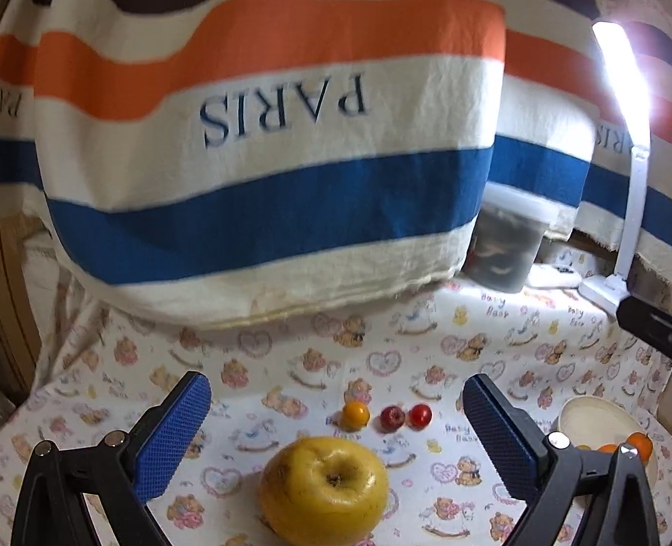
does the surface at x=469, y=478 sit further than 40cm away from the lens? No.
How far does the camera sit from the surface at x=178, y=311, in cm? 20.5cm.
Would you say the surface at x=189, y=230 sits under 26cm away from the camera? Yes.
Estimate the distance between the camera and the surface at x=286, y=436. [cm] 25.4cm.
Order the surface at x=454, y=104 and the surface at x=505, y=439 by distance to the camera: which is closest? The surface at x=505, y=439.
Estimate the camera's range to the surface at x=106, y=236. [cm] 18.2cm.
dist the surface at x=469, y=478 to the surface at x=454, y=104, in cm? 32.6cm.
